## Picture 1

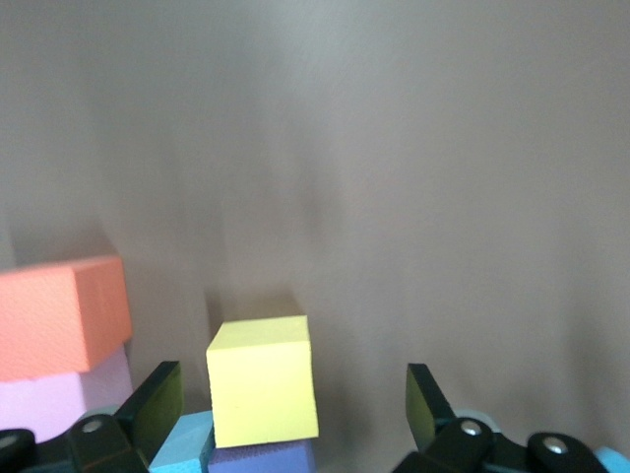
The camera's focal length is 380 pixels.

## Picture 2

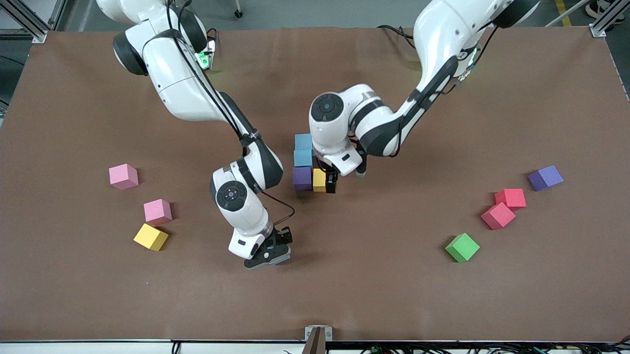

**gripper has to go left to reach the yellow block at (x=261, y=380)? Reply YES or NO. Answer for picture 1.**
YES

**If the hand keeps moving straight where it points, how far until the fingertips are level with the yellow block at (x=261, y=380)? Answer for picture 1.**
0.055 m

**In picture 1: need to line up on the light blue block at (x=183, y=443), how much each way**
left: 0.073 m and down: 0.070 m

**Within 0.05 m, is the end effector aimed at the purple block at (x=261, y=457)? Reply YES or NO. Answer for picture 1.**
NO

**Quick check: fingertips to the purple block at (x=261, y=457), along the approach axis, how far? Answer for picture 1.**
0.051 m

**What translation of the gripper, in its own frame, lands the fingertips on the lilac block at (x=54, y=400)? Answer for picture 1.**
left: 0.142 m, down: 0.035 m and forward: 0.052 m

